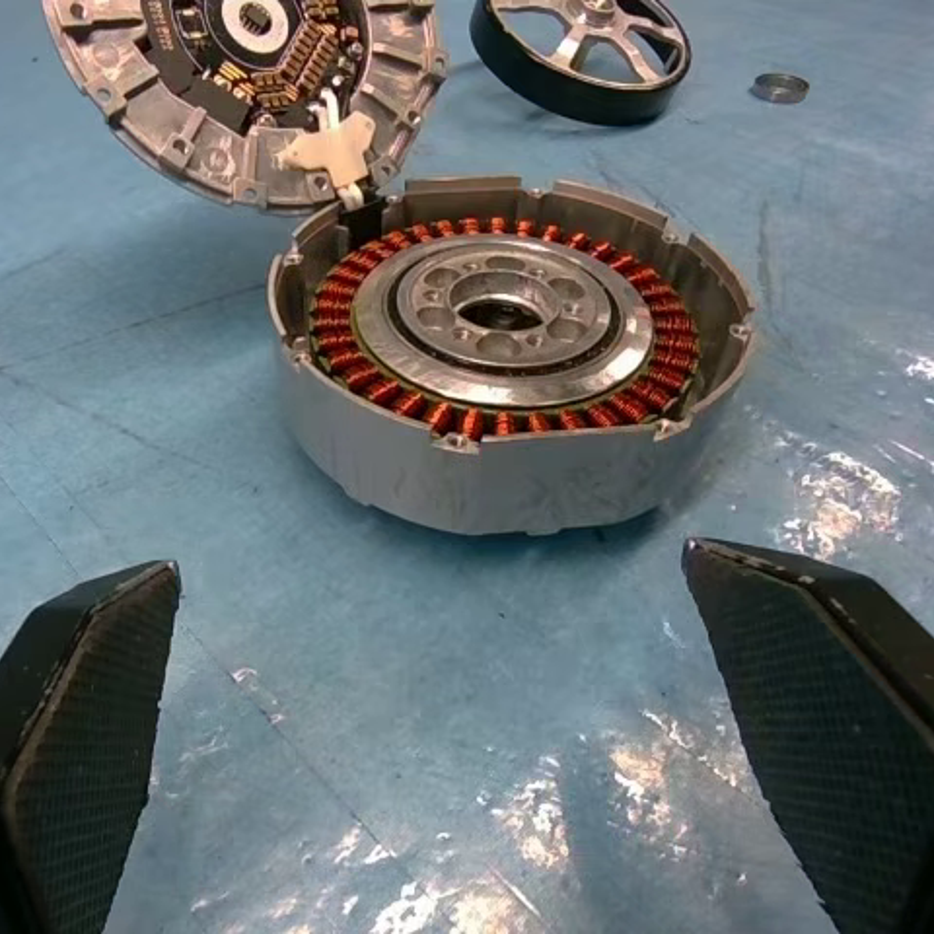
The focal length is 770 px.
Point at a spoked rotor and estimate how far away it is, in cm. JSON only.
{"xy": [580, 41], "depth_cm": 27.6}
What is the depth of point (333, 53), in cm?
17.9
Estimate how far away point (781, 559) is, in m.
0.09
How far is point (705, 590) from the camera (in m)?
0.10
